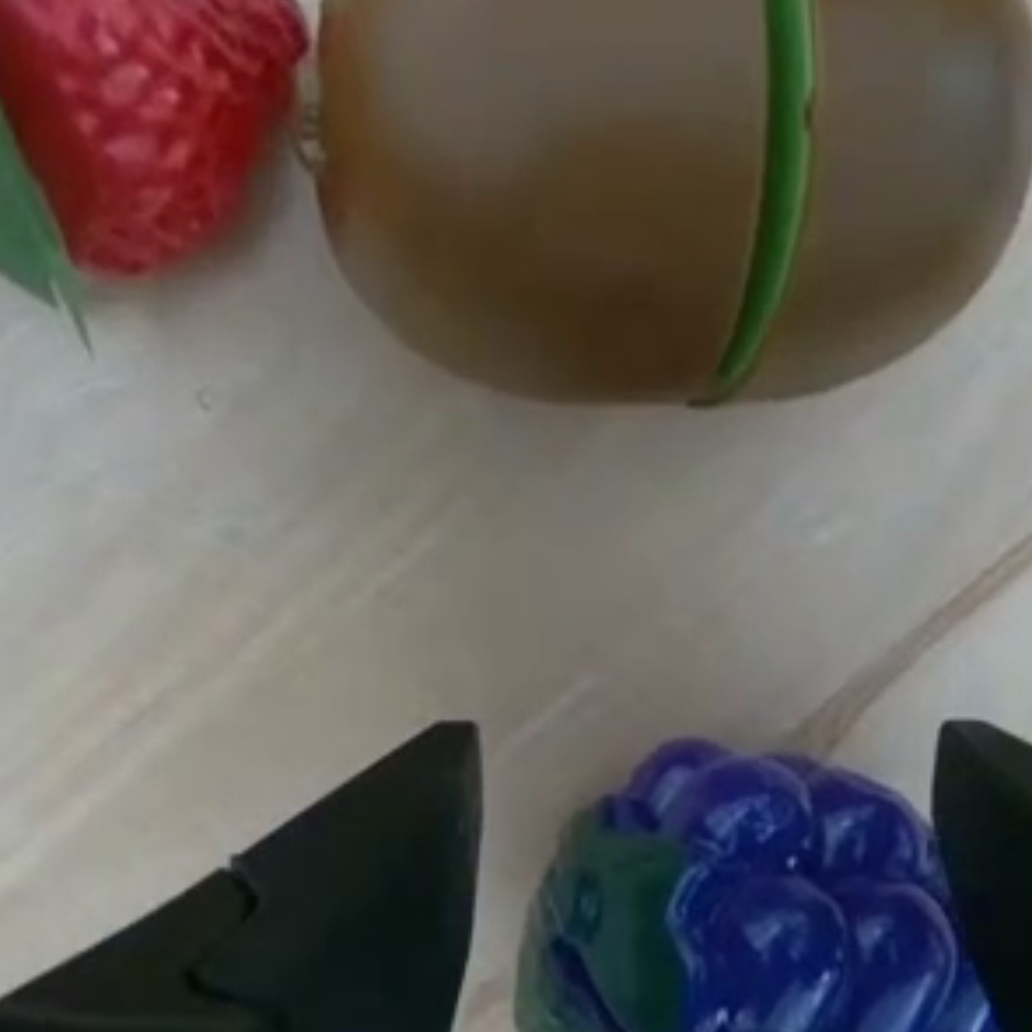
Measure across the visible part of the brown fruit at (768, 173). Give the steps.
Real size ≈ 6.2 cm
Endpoints: (320, 173), (1030, 173)
Apparent size = 1030 - 320 = 710 px
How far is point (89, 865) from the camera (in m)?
0.130
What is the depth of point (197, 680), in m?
0.128
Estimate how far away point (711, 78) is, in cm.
8.4
